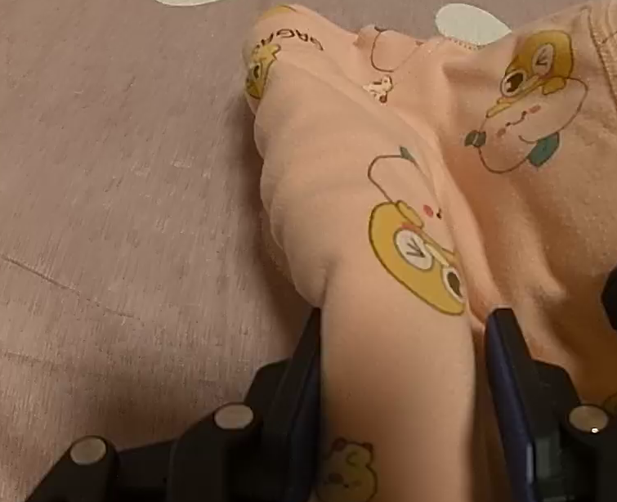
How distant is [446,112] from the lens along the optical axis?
0.499ft

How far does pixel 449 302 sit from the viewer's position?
10.6 cm

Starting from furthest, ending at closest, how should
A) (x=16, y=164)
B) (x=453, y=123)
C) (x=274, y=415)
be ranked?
(x=16, y=164)
(x=453, y=123)
(x=274, y=415)

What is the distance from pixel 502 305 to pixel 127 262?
0.128 metres

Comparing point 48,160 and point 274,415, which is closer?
point 274,415

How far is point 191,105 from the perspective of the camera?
217 millimetres

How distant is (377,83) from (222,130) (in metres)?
0.082

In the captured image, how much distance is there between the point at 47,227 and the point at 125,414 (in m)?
0.076

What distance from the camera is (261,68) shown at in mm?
145

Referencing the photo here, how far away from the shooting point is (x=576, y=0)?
0.360 meters

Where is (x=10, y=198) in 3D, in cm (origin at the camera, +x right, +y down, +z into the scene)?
(-12.3, -1.7, 17.7)

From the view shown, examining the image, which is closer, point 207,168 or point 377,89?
point 377,89

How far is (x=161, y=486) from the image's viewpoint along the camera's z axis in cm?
7.4

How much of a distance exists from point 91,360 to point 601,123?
17.0 cm

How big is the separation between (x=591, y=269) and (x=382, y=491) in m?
0.073

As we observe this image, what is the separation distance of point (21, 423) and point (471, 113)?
0.178m

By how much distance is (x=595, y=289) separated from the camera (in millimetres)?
106

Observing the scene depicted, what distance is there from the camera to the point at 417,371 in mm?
92

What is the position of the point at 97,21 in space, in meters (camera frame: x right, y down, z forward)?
(-0.120, -0.116, 0.234)

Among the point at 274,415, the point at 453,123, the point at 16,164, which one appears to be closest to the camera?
the point at 274,415

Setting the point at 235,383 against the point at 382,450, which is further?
the point at 235,383

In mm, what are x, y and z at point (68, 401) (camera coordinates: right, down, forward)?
(-80, 49, 146)

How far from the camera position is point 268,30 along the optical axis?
157 mm
